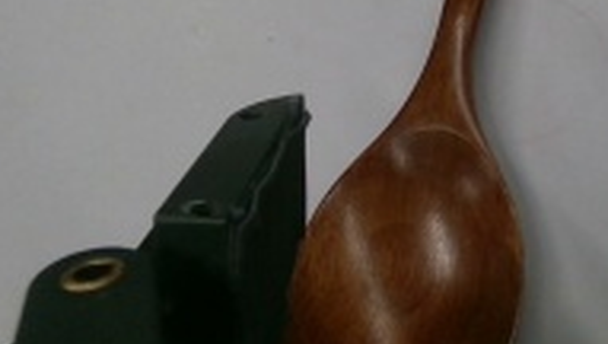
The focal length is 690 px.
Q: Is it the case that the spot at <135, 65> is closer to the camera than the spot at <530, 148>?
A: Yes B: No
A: B
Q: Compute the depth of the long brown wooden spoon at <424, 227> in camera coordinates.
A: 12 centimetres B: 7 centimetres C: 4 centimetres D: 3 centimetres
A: A
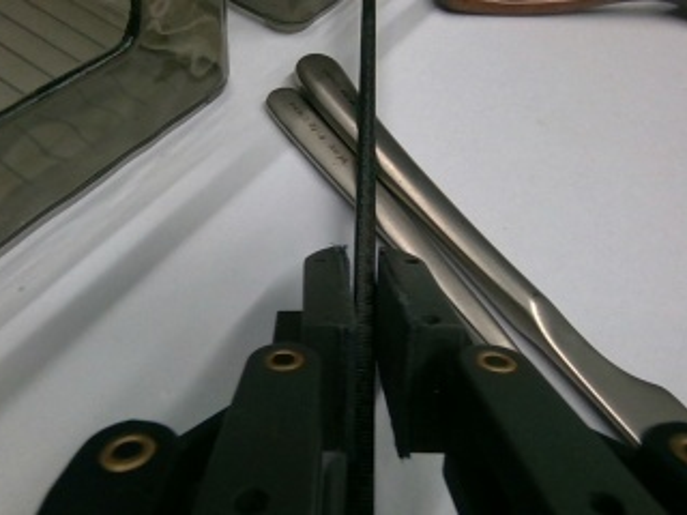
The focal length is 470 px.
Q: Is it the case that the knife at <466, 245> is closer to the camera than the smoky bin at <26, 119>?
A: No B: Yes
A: A
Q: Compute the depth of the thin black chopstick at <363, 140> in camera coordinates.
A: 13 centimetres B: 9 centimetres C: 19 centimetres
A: A
